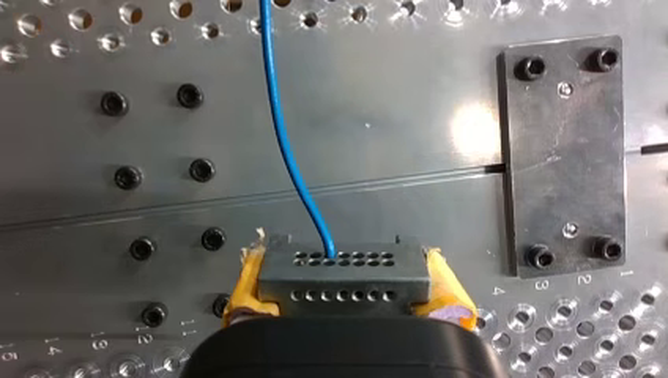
- Find the depth of pixel column 292, row 85.
- 19.7 cm
- What's the range from the camera to pixel column 542, row 237?
- 20.8 cm
- Estimate the distance between the camera and pixel column 411, row 123.
- 20.2 cm
- I'd like the distance from the camera to pixel column 331, row 71.
- 19.7 cm
- I'm checking: pixel column 596, row 303 further than 34 cm from the camera?
- No
- What is the distance between the camera and pixel column 471, row 73?
- 20.0 cm
